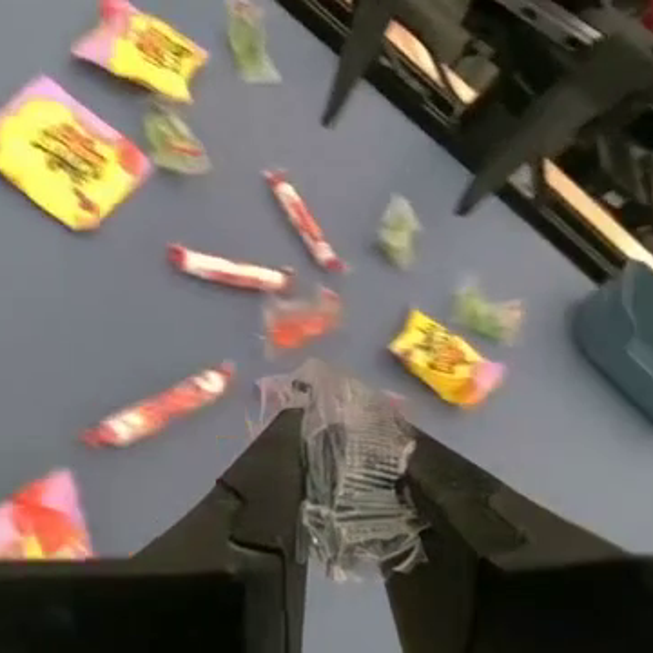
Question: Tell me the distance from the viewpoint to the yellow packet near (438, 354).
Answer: 38.7 cm.

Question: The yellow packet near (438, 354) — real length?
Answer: 7.2 cm.

